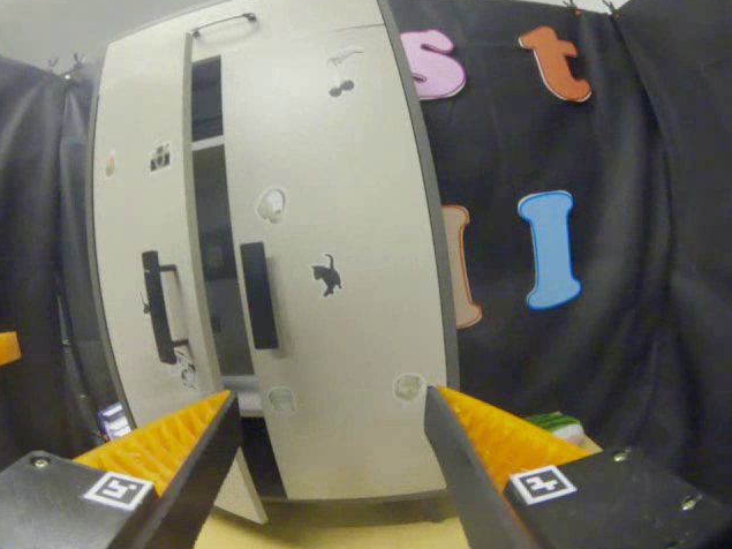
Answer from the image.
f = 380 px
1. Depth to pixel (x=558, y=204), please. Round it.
83 centimetres
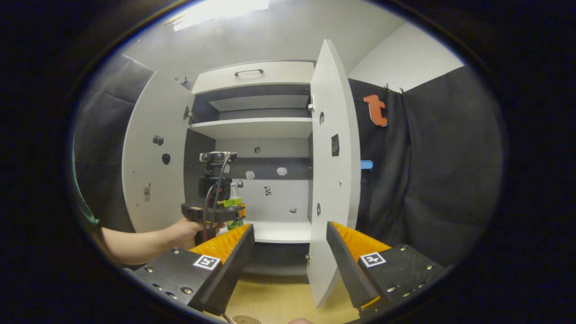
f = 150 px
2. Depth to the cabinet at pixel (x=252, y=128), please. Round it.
53 centimetres
